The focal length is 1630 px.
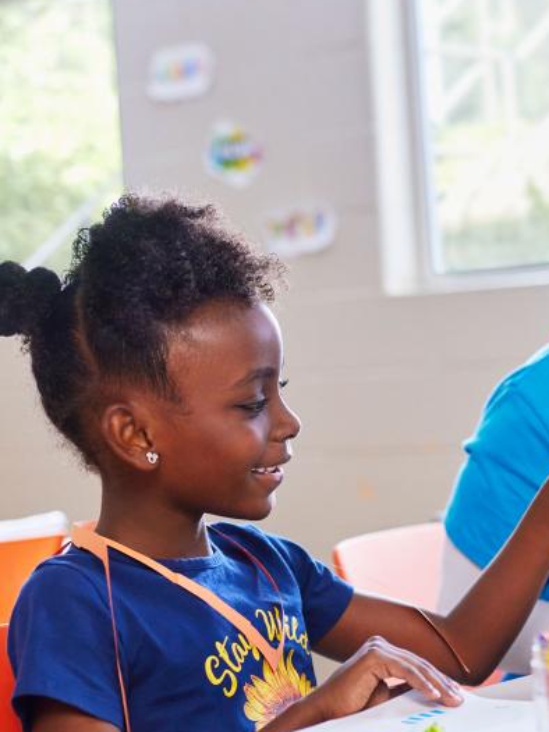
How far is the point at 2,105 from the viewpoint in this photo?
4917 mm

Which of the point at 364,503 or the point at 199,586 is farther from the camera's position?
the point at 364,503

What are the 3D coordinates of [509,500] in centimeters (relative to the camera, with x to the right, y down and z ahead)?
(24, 14, 167)

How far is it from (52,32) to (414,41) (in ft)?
4.18

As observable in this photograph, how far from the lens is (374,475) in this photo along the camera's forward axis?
3901 millimetres

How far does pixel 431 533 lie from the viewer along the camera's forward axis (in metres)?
2.05

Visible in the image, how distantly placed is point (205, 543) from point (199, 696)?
0.18 metres

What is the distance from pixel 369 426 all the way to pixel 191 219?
2448 mm

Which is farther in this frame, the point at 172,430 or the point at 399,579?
the point at 399,579

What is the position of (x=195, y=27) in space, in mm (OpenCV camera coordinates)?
(-201, -866, 4224)

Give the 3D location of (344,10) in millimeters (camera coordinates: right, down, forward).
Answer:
(168, -846, 3936)

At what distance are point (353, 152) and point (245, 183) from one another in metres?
0.33

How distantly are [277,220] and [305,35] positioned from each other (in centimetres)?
45

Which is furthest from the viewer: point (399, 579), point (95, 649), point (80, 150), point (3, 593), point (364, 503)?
point (80, 150)

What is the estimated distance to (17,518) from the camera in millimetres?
4640

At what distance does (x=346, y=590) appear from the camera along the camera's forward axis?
5.05 ft

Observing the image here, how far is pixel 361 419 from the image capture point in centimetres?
393

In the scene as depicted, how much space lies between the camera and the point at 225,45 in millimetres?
4166

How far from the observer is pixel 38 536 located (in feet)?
8.59

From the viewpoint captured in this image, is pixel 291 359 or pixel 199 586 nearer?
pixel 199 586

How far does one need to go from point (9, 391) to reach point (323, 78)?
1369 mm

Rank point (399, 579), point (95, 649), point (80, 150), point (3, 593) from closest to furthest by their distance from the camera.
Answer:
point (95, 649)
point (399, 579)
point (3, 593)
point (80, 150)

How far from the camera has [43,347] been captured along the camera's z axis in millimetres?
1477
